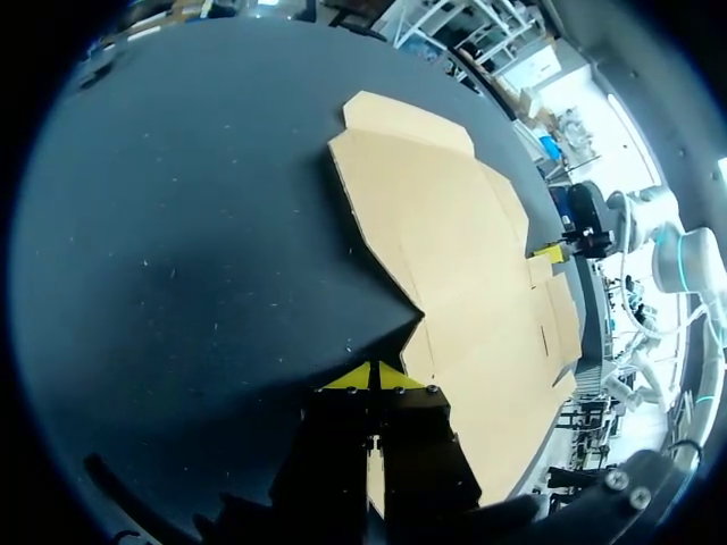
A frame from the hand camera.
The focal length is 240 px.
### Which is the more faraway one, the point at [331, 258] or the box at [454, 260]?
the box at [454, 260]

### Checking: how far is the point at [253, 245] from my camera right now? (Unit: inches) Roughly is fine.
4 inches

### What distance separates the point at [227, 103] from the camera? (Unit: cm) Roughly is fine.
10 centimeters

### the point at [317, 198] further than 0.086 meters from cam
yes

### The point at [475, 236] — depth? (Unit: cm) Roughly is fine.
19 centimeters

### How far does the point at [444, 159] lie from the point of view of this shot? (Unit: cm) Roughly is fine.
21 centimeters

